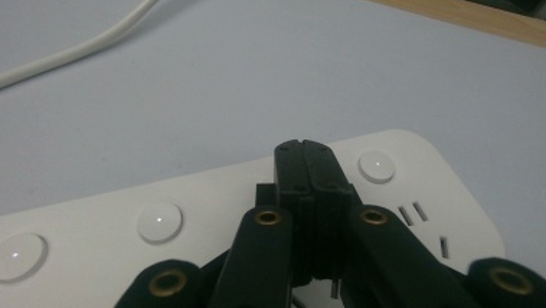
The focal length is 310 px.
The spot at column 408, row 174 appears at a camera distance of 0.13 m.
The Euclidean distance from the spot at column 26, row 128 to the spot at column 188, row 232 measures 0.12 m.
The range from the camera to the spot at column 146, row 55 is 0.20 m.
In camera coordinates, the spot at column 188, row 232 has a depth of 0.11 m.
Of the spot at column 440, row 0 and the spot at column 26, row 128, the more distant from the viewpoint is the spot at column 440, row 0.
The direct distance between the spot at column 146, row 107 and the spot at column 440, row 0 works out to 0.30 m.
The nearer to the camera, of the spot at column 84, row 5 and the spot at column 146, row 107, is the spot at column 146, row 107.
